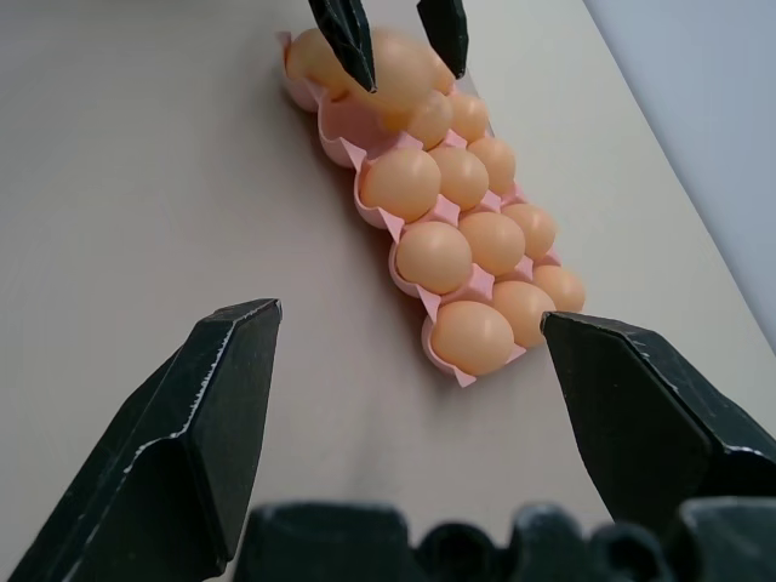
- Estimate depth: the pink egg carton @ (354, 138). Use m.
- Approx. 0.290 meters.
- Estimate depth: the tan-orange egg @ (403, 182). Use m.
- Approx. 0.262 meters.
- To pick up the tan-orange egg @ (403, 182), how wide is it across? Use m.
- Approx. 0.040 meters.
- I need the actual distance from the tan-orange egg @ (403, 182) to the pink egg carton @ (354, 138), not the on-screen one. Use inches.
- Approx. 2.0 inches.
